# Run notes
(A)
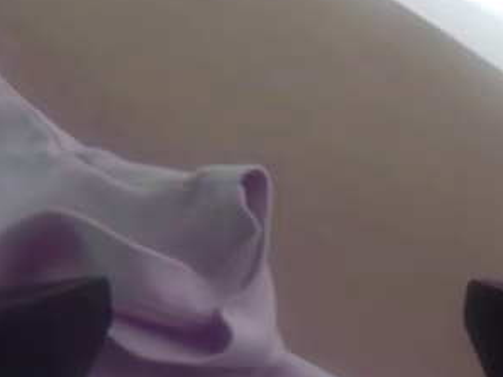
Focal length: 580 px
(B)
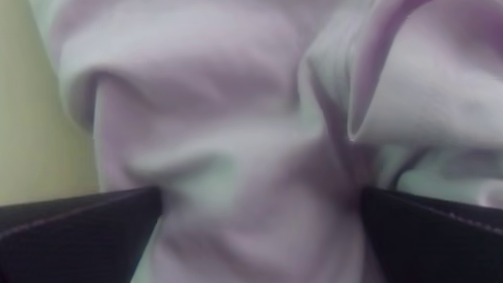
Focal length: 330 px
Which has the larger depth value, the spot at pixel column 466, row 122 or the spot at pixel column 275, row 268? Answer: the spot at pixel column 275, row 268
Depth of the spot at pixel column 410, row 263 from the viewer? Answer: 7.5 centimetres
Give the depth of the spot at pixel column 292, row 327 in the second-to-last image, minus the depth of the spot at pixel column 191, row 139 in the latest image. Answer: 10.1 centimetres
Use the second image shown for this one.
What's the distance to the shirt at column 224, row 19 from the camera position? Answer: 10.6 centimetres
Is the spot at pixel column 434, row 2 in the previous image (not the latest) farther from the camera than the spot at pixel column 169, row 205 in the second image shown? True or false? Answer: true
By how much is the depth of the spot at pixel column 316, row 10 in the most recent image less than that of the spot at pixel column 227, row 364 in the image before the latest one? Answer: 8.0 centimetres
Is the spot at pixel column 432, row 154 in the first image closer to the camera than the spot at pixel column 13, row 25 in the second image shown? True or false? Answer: false
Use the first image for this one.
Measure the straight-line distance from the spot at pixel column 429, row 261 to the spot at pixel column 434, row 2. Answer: 26.4 centimetres
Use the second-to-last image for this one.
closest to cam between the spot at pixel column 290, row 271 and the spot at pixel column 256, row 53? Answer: the spot at pixel column 290, row 271
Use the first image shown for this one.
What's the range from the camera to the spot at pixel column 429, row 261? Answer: 21.6 centimetres
